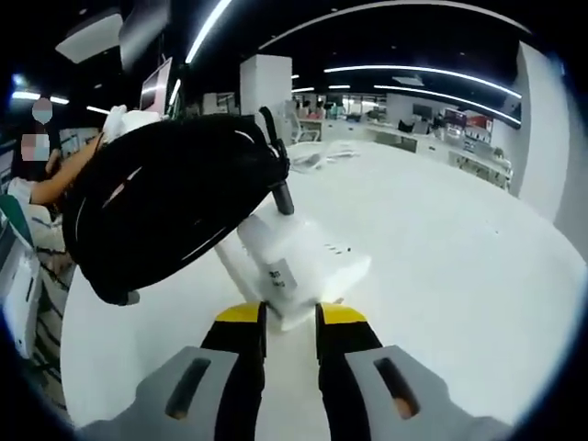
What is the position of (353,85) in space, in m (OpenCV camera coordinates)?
(1.505, -3.342, 3.820)

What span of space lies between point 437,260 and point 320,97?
533.5 centimetres

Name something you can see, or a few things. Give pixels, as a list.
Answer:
- power strip (299,260)
- small dark label (277,276)

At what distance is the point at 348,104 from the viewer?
411.0 centimetres

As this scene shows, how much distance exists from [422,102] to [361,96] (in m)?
1.515

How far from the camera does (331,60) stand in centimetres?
350.9

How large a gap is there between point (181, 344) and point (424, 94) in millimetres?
4951

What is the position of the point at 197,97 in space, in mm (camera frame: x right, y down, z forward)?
(-2426, -3147, 3834)

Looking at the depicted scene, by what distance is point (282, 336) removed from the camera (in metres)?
0.113

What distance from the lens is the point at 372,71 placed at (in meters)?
3.344

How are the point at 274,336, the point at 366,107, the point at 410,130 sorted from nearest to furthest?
the point at 274,336 → the point at 410,130 → the point at 366,107

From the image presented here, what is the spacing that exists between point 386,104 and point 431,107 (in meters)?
1.107

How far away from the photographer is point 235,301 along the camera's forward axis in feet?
0.456

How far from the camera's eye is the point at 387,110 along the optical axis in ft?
11.892

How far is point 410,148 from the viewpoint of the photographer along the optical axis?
2.029 m

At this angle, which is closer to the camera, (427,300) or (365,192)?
(427,300)

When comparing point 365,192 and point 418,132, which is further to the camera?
point 418,132

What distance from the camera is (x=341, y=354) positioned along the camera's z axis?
0.065 metres
